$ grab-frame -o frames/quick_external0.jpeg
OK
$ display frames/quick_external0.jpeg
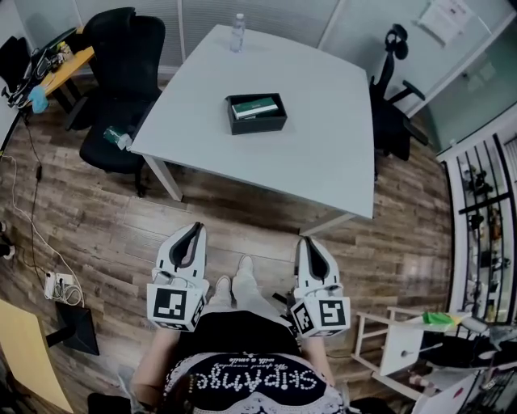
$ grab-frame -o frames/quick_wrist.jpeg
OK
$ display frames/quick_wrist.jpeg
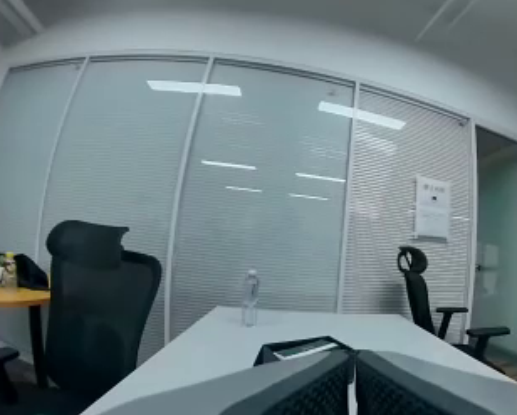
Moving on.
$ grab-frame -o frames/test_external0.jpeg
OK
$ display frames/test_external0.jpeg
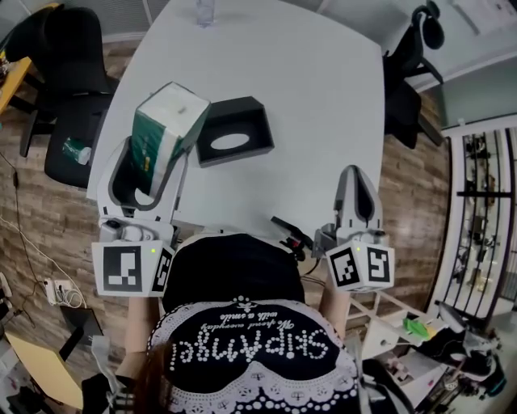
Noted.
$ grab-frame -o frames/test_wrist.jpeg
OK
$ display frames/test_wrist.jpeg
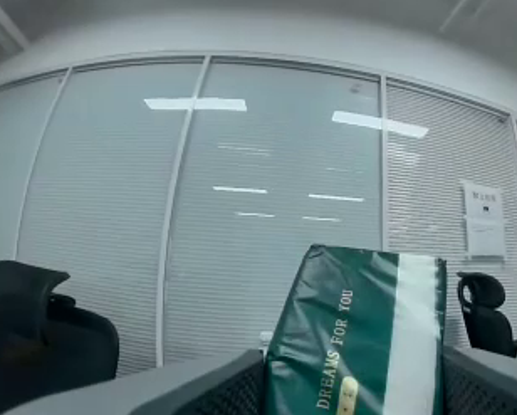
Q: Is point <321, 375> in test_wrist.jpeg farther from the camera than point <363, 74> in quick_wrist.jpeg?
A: No
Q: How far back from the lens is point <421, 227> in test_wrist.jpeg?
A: 1.1 meters
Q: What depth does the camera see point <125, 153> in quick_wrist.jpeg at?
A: 1.8 meters
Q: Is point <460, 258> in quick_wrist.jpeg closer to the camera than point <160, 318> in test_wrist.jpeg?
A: No
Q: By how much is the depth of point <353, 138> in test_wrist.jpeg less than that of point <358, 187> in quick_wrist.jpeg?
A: 0.3 meters
